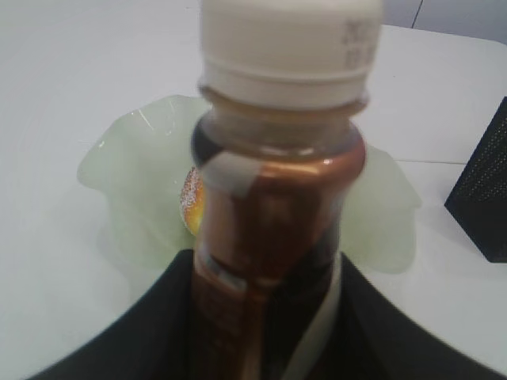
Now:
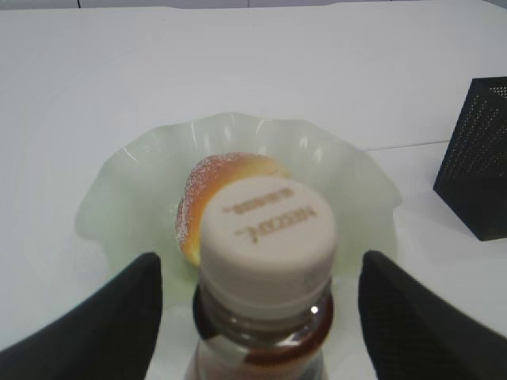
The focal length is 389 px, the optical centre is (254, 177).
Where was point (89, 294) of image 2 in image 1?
[80, 249]
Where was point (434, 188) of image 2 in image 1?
[445, 205]
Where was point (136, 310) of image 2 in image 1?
on the gripper
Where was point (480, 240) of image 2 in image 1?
[488, 260]
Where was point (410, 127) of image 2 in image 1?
[425, 144]
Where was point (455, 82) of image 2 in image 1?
[472, 111]
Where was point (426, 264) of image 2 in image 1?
[432, 276]
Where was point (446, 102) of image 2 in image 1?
[462, 127]
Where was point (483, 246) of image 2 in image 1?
[491, 267]
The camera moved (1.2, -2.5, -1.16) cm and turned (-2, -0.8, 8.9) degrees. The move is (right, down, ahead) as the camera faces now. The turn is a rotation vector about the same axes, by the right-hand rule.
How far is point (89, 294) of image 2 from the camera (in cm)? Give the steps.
Match in image 1: (80, 249)
Lens distortion: small
With the camera's turn undone = (80, 249) rotated by (2, 0.8, -8.9) degrees = (100, 260)
Parallax in y = 260 − 294 = -34 px
Pixels from centre = 260 − 177 = 83 px
Depth = (focal length × move down − pixels from centre × move ahead) / parallax = (389 × (-2.5) − 83 × (-1.16)) / (-34) = (-972.5 − (-96.28)) / (-34) = -876.22 / (-34) = 25.8 cm
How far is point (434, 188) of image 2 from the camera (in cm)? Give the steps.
Match in image 1: (445, 205)
Lens distortion: small
With the camera's turn undone = (445, 205) rotated by (2, 0.8, -8.9) degrees = (453, 161)
Parallax in y = 161 − 188 = -27 px
Pixels from centre = 161 − 177 = -16 px
Depth = (focal length × move down − pixels from centre × move ahead) / parallax = (389 × (-2.5) − (-16) × (-1.16)) / (-27) = (-972.5 − 18.56) / (-27) = -991.06 / (-27) = 36.7 cm
